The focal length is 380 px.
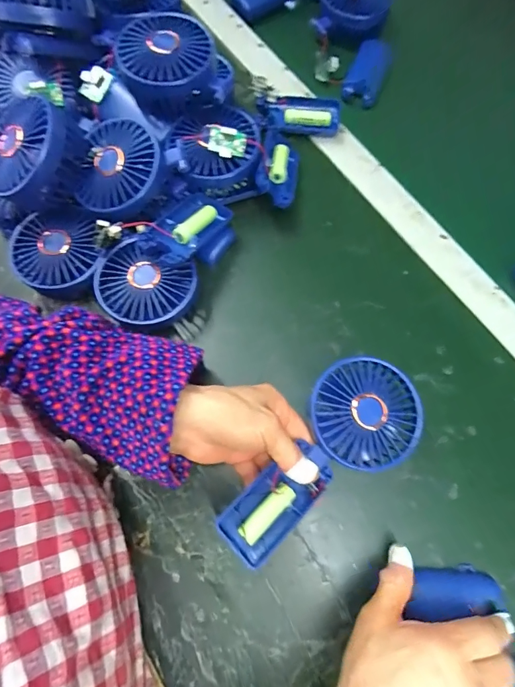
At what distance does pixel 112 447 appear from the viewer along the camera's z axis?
26.6 centimetres

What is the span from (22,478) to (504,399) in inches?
14.65

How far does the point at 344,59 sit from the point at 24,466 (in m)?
0.540

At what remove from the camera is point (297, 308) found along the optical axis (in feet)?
1.226

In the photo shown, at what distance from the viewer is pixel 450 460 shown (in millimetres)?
326

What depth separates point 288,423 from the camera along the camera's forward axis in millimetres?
301

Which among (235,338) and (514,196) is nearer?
(235,338)

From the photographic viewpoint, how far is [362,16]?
46.0 cm

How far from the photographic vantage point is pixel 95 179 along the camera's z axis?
0.324 metres

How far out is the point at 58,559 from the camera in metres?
0.195

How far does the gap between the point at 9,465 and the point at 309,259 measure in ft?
0.994

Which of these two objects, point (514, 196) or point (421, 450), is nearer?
point (421, 450)

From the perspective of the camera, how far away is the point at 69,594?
0.191m

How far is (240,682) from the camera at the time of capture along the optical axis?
0.918 ft

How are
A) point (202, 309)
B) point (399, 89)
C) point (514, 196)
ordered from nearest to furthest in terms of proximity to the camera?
point (202, 309) < point (399, 89) < point (514, 196)

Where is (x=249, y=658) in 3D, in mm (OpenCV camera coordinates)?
(-6, 237, 284)

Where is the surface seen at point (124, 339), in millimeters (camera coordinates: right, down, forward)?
(-104, -3, 294)

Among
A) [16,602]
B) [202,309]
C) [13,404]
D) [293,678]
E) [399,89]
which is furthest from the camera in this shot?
[399,89]

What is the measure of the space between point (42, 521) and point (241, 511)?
5.42 inches

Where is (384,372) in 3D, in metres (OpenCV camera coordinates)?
(0.103, 0.023, 0.305)

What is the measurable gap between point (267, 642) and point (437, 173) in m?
0.546

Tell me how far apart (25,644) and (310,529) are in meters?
0.205

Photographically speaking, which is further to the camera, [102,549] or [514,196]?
[514,196]
